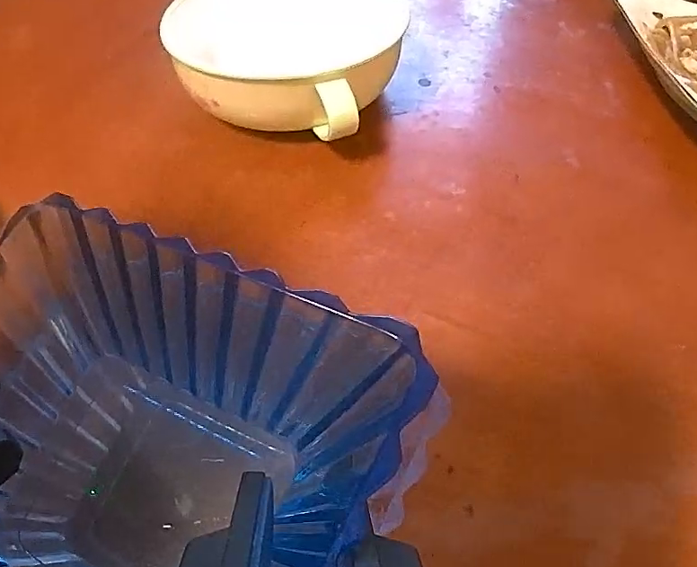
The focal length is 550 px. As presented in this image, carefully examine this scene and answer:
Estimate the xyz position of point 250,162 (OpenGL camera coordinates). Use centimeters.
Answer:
(-4.3, 5.4, -24.1)

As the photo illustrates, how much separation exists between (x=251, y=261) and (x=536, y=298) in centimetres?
11.1

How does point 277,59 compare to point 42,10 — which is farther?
point 42,10

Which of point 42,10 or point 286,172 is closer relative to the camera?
point 286,172

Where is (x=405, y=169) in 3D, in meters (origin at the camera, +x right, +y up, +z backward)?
(0.025, 0.050, -0.240)

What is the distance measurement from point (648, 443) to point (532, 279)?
7.8 cm

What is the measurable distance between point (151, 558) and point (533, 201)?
7.98 inches

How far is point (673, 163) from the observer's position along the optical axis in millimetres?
255

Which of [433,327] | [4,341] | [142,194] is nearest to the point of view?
[4,341]

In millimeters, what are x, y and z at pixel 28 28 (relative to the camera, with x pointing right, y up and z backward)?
(-224, 193, -323)

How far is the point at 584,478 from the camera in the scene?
16.9 centimetres

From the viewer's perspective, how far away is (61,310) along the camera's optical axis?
147mm

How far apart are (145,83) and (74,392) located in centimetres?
19.0

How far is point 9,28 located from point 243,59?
0.726ft

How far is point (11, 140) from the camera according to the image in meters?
0.255

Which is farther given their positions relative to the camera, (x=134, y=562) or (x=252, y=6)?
(x=252, y=6)

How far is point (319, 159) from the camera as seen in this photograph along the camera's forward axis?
0.242m

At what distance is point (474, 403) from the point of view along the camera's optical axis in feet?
0.601

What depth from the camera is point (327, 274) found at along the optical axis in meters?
0.209

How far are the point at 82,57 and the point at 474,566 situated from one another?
337 mm

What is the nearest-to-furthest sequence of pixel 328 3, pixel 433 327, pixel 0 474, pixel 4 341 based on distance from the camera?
1. pixel 0 474
2. pixel 4 341
3. pixel 433 327
4. pixel 328 3

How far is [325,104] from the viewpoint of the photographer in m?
0.209

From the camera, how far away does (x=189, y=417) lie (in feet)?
0.491
